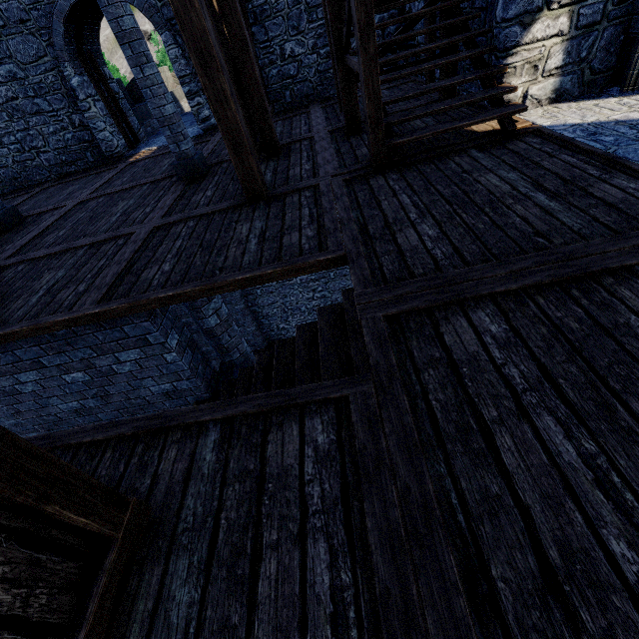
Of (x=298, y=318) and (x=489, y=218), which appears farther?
(x=298, y=318)

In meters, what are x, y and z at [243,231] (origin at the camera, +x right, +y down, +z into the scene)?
(-1.00, -1.16, 4.20)

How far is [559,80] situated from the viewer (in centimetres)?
464

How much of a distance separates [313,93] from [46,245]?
336 inches

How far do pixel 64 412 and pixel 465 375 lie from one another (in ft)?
18.8

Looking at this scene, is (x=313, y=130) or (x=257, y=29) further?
(x=257, y=29)

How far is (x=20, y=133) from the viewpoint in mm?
10328

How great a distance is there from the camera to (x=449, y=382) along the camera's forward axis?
1.91m

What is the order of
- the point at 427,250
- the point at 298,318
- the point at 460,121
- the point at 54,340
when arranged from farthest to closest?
the point at 298,318 → the point at 460,121 → the point at 54,340 → the point at 427,250

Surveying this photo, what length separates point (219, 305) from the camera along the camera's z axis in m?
4.54

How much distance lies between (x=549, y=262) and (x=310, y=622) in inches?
105

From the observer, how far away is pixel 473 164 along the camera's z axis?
4039 millimetres

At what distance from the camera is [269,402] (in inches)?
81.3

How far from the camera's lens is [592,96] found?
15.4 ft

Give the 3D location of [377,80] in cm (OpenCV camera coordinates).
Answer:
(71, -290, 387)

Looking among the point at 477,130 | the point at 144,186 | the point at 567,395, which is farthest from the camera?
the point at 144,186

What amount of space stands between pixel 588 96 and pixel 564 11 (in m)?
1.21

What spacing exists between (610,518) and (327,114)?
30.8ft

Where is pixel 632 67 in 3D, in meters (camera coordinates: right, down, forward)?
(4.11, -3.31, 4.20)

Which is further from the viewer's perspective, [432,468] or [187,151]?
[187,151]

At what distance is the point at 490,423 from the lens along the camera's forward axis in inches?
66.1

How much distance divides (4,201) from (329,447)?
13.9 metres

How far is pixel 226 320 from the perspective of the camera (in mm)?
4719
